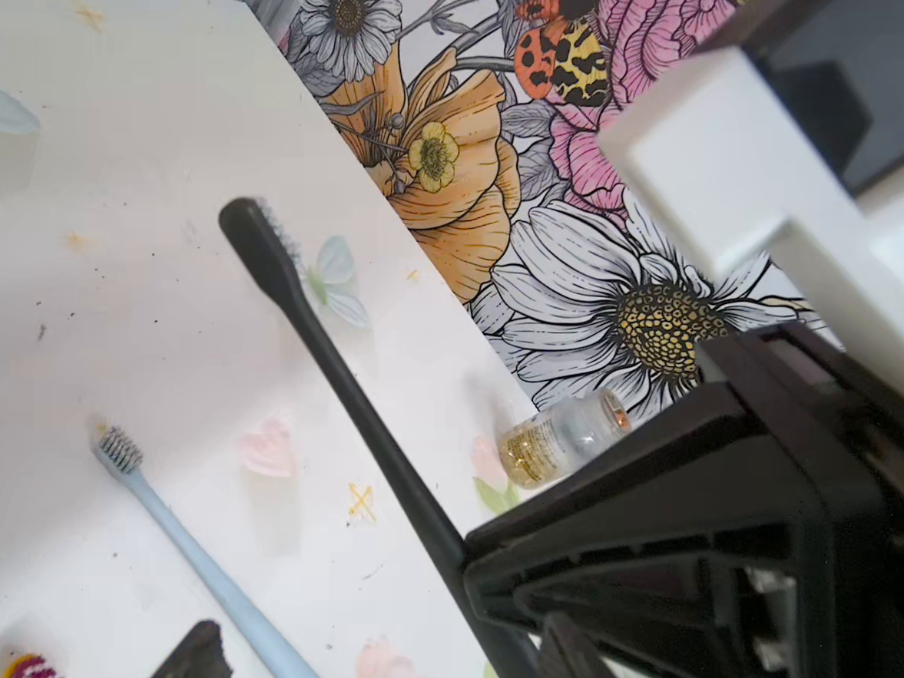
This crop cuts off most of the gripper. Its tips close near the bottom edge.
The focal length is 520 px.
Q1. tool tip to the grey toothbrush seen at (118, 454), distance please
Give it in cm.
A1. 18.6 cm

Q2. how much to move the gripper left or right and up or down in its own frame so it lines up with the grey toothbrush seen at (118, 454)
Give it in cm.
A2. left: 12.2 cm, down: 5.5 cm

